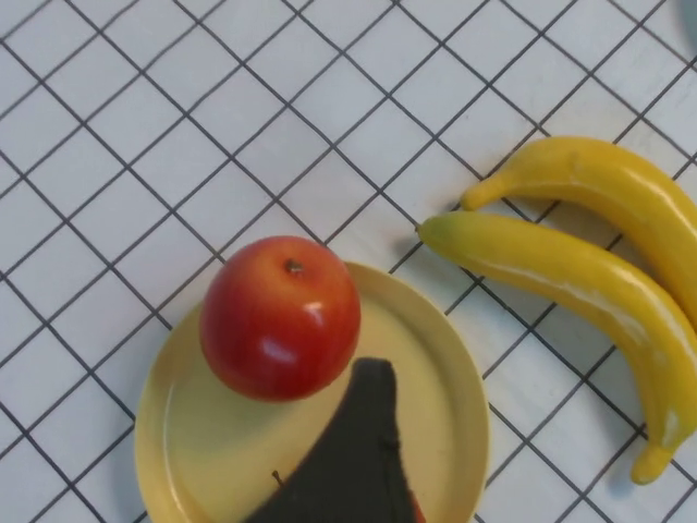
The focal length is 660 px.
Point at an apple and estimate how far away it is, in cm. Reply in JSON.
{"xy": [281, 305], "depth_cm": 29.1}
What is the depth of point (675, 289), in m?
0.341
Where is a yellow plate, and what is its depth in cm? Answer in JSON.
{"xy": [211, 446], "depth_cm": 35.7}
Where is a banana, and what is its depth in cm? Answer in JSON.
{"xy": [530, 256], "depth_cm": 33.9}
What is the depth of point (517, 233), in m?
0.342
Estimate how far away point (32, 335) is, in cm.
37.4
